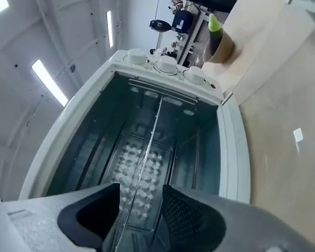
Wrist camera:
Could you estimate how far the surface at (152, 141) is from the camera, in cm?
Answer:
The surface at (152, 141) sits about 39.1 centimetres away.
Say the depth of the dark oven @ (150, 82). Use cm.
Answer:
I'd estimate 19.3 centimetres.
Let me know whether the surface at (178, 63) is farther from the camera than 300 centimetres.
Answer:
no
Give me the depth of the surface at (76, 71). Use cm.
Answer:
252.9 centimetres, roughly.
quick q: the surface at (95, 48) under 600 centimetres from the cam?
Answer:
yes
